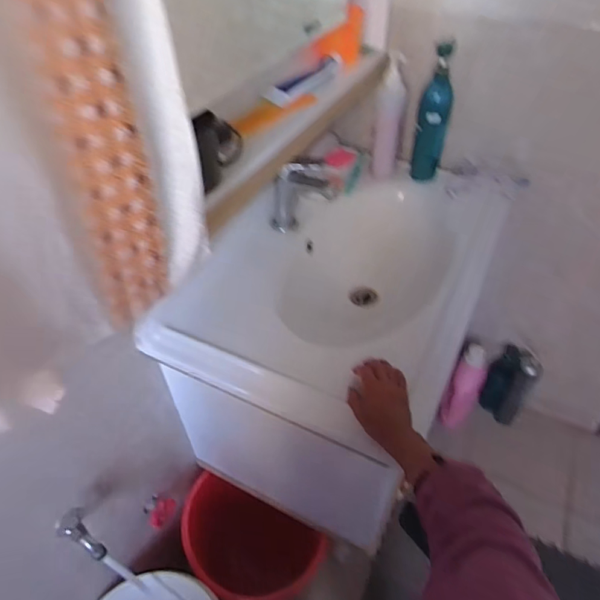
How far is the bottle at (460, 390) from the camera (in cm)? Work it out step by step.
Endpoints: (482, 346), (448, 428)
Physical size ≈ 28.6 cm
Size in the image = √((482 - 448)² + (428 - 346)²) = 89 px
Focal length ≈ 460 px
Distance from the camera = focal length · physical size / size in the image = 460 · 28.6 / 89 = 147.8 cm
